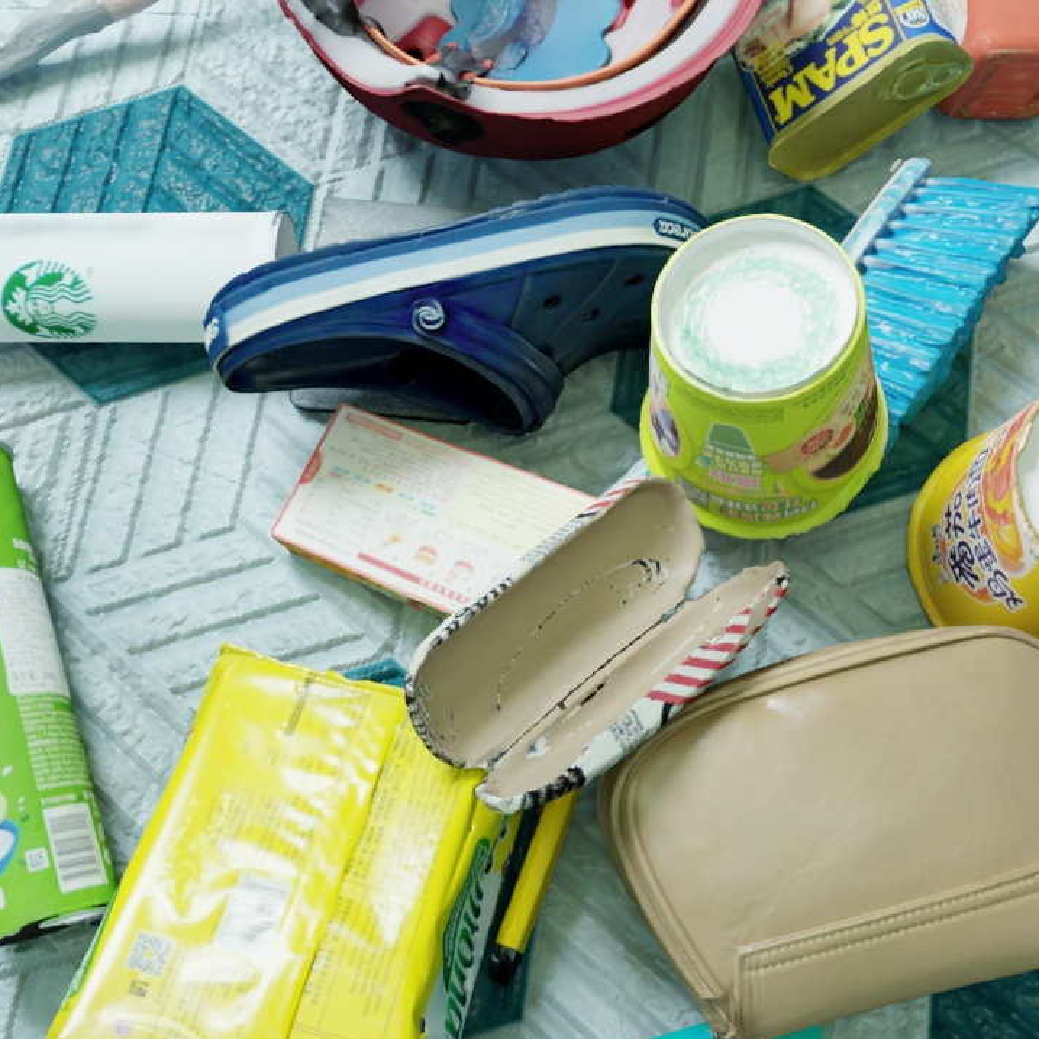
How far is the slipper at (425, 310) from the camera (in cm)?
61.2
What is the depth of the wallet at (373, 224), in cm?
68.7
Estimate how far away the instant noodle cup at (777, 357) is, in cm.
55.9
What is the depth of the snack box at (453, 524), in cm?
62.6
